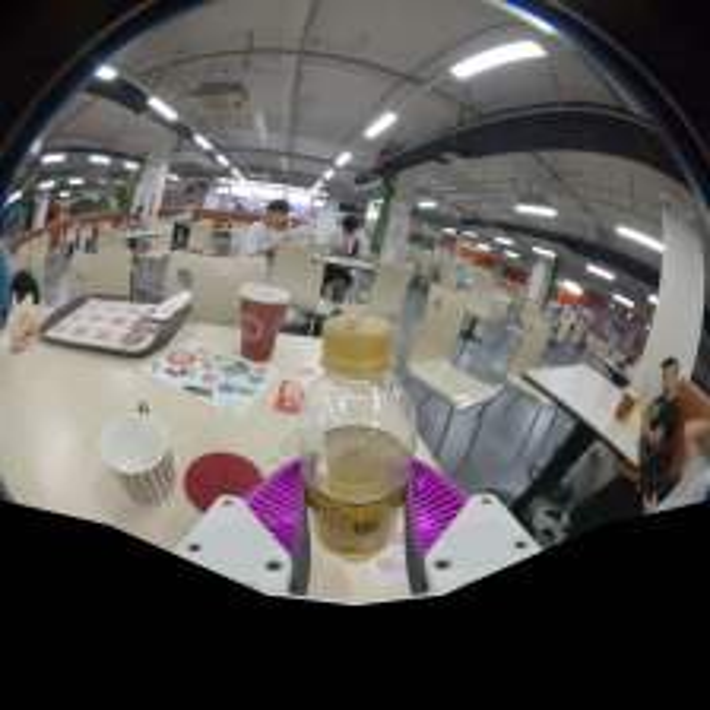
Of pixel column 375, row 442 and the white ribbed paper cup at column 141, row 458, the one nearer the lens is pixel column 375, row 442.
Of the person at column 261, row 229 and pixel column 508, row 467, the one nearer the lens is pixel column 508, row 467.
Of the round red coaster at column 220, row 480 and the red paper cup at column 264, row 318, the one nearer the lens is the round red coaster.
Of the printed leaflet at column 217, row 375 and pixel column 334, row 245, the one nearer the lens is the printed leaflet at column 217, row 375.
